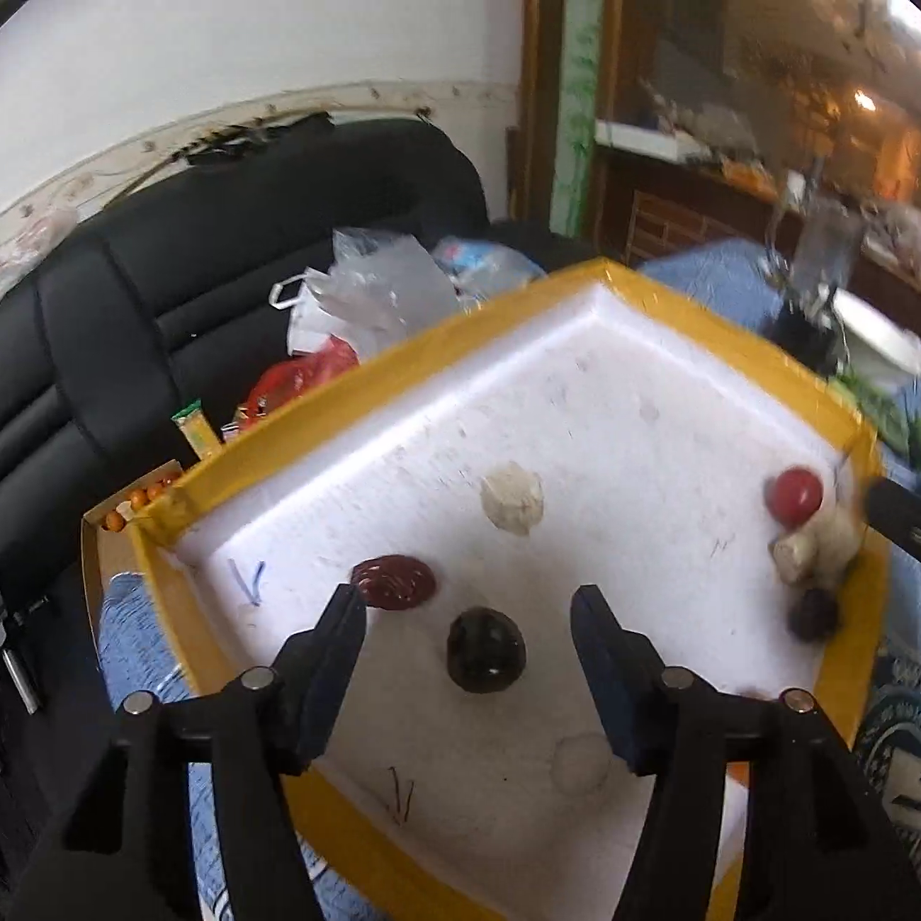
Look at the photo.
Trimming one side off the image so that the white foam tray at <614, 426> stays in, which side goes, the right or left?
Left

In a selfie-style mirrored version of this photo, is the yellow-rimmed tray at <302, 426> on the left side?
No

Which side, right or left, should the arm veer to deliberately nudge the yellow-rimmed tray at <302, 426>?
Left

